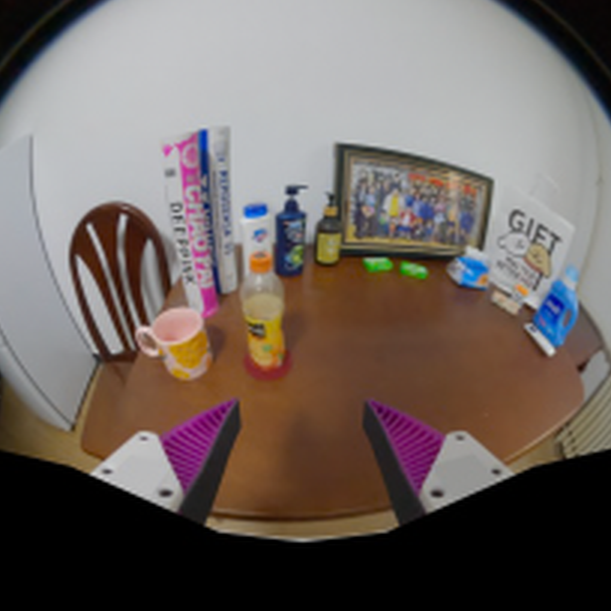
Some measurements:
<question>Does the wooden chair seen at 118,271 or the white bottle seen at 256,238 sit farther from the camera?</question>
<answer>The wooden chair</answer>
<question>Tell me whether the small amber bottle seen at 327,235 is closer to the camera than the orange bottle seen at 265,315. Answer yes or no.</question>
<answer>No</answer>
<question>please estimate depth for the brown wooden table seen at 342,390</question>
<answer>428 millimeters</answer>
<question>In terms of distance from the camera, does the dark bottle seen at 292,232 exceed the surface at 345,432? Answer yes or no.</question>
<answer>Yes</answer>
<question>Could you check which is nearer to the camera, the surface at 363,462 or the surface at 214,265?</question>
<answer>The surface at 363,462</answer>
